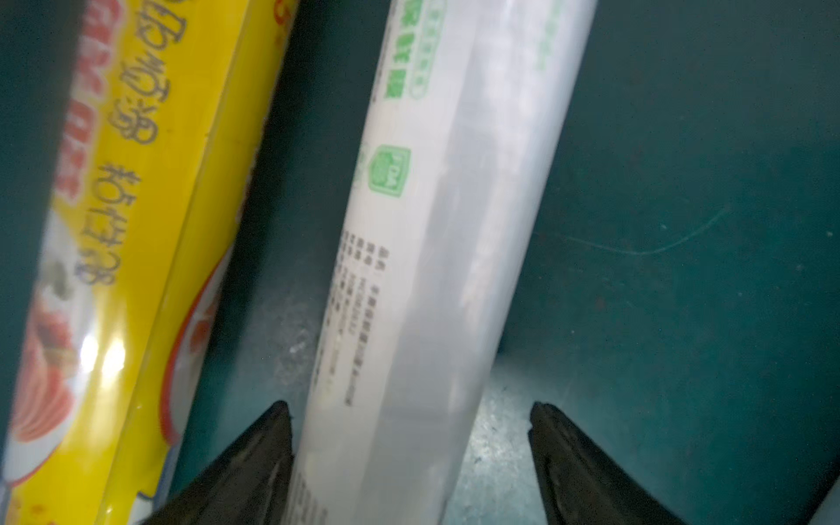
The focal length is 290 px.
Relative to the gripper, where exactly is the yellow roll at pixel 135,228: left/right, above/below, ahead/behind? 65 mm left, 62 mm up, 1 mm forward
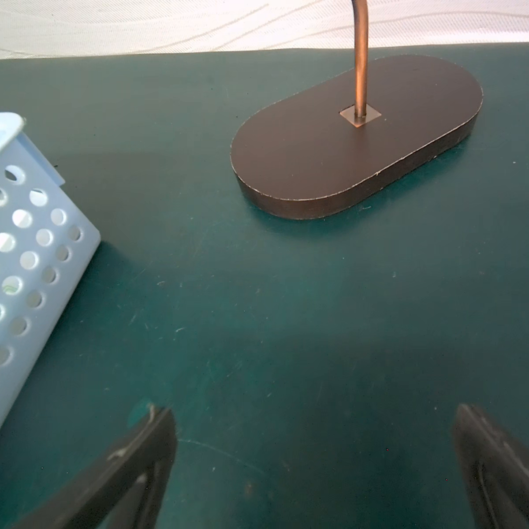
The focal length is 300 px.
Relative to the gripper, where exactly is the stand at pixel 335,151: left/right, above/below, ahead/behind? 15 mm right, 54 mm up, 182 mm forward
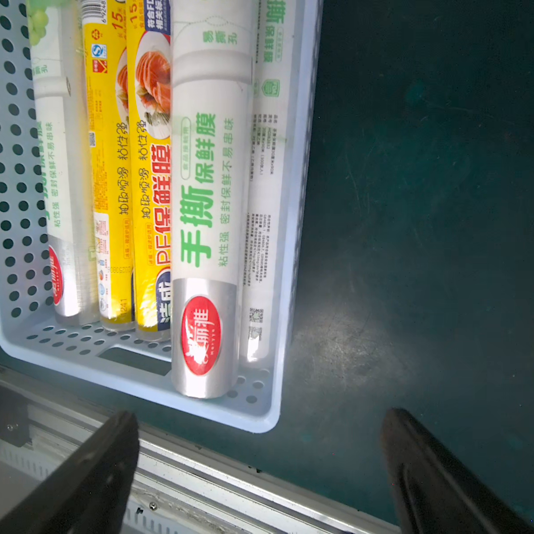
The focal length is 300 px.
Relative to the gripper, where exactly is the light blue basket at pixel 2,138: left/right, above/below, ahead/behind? 207 mm left, 63 mm up, 192 mm forward
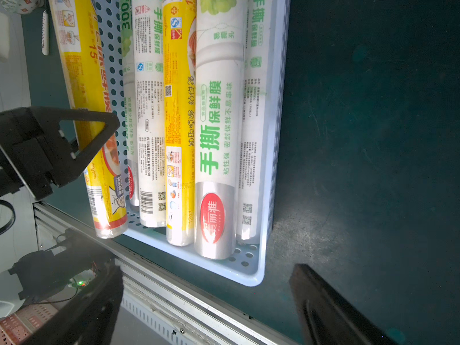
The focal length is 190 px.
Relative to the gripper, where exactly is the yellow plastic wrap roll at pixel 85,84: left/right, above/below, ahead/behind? 123 mm left, 71 mm up, 145 mm forward
